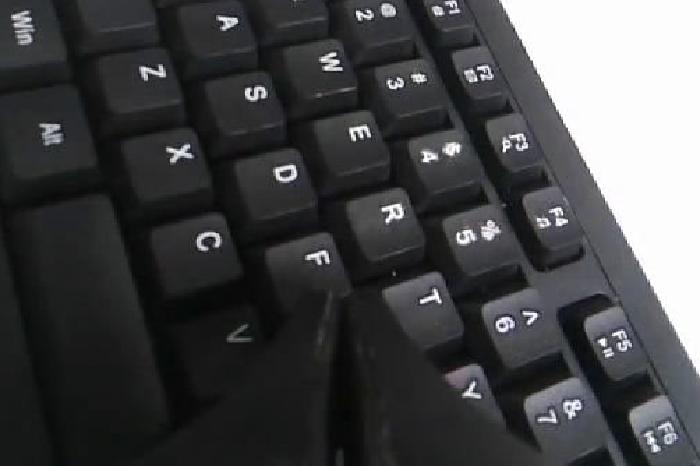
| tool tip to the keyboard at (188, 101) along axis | 1.5 in. |
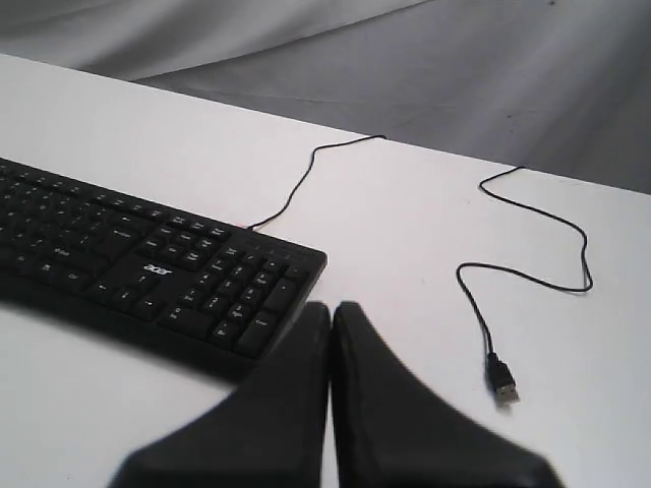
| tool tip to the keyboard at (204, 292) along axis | 9.1 in. |
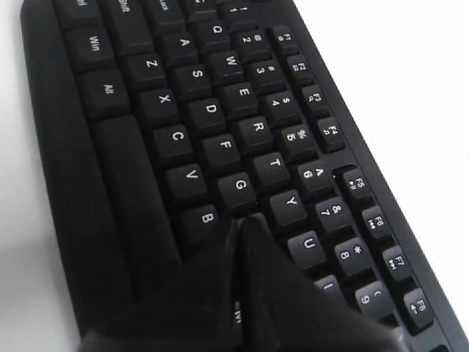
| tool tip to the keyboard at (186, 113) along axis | 2.3 in. |
